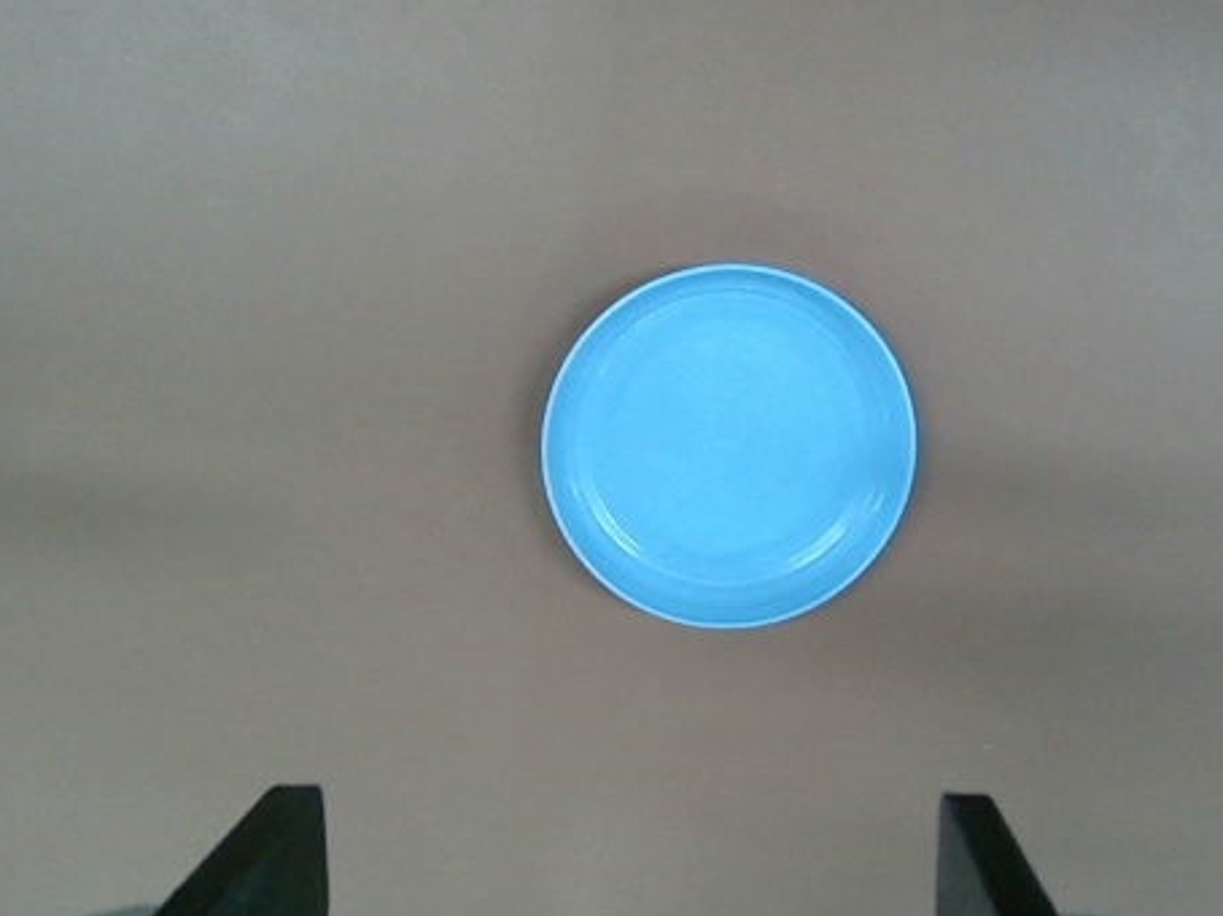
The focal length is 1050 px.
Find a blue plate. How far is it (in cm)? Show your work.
Location: (731, 435)
Endpoints: (542, 445), (914, 445)
Size in pixels = 914 − 542 = 372 px
Actual size ≈ 19.7 cm
Depth = focal length × actual size / size in pixels = 1050 × 19.7 / 372 = 55.6 cm
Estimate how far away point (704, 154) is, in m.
0.538
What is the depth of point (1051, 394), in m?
0.575
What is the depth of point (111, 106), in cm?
51.8
